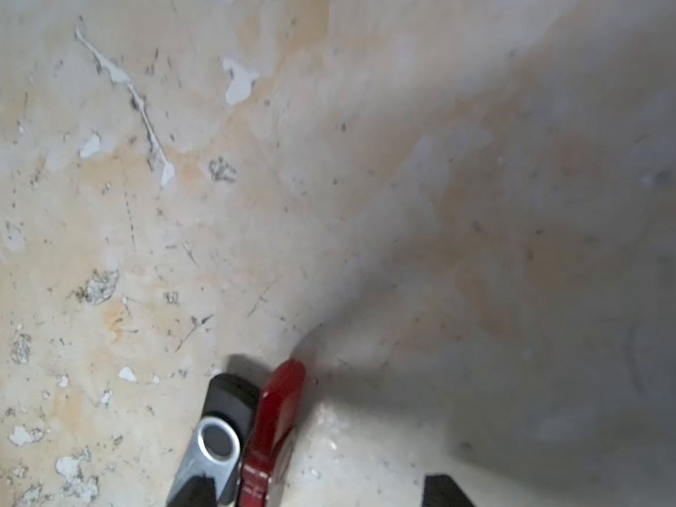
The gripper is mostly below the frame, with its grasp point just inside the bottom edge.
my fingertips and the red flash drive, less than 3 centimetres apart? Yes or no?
yes

